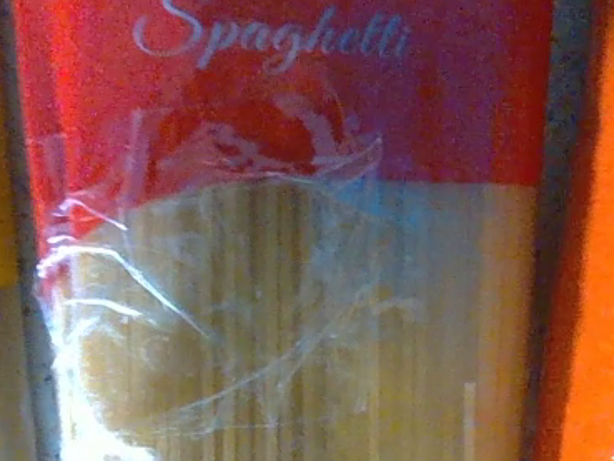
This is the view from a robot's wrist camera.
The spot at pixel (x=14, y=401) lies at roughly 124mm from the camera.
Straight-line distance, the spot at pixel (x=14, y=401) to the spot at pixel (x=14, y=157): 48mm.
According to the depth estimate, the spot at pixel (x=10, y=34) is 116mm from the camera.
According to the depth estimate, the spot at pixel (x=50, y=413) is 124mm from the camera.
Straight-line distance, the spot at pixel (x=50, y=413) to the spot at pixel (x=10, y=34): 71mm.
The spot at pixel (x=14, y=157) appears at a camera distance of 118mm.
